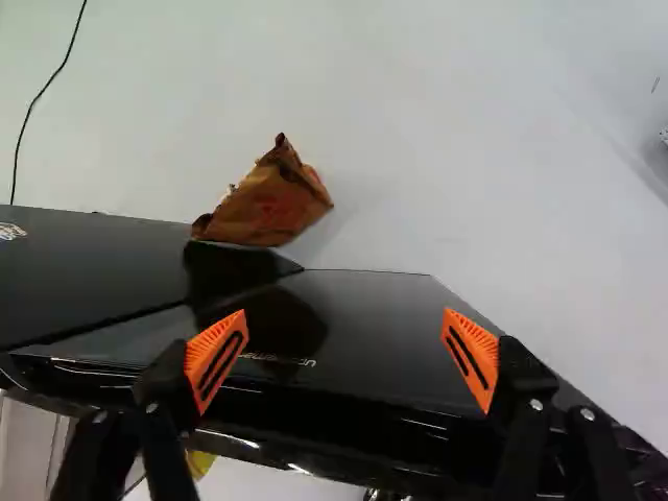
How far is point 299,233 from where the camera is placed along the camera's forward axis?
0.977 meters

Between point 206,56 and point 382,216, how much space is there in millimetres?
1013

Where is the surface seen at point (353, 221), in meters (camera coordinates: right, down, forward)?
(0.032, -0.148, 0.947)

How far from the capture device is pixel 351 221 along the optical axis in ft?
3.112

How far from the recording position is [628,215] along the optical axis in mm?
785

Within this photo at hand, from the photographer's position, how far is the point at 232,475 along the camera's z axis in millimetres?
1088

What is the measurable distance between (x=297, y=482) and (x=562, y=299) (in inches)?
48.65

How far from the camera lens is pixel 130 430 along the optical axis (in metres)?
0.101

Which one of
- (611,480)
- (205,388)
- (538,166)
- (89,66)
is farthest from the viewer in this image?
(89,66)

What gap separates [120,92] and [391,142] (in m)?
1.286

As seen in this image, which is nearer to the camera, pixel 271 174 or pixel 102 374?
pixel 102 374

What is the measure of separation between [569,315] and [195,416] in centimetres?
109.1

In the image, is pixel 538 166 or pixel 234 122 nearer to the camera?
pixel 538 166

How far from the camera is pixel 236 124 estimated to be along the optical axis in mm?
1023

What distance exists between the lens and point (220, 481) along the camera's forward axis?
110.2cm

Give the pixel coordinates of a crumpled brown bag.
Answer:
(269, 205)

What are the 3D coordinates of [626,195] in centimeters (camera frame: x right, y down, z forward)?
(91.6, -21.2, 78.4)

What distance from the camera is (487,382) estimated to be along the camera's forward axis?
12.4cm
